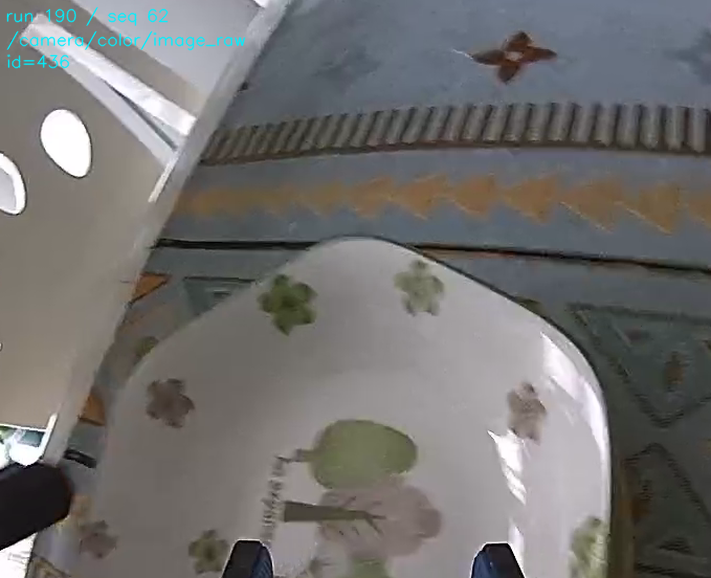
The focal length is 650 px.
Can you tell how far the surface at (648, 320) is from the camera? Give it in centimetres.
21.8
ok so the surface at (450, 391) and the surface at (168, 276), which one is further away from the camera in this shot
surface at (168, 276)
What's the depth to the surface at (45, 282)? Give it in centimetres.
43.6
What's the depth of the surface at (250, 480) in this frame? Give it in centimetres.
22.9
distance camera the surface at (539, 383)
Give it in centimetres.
17.8
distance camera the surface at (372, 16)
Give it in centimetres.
39.8
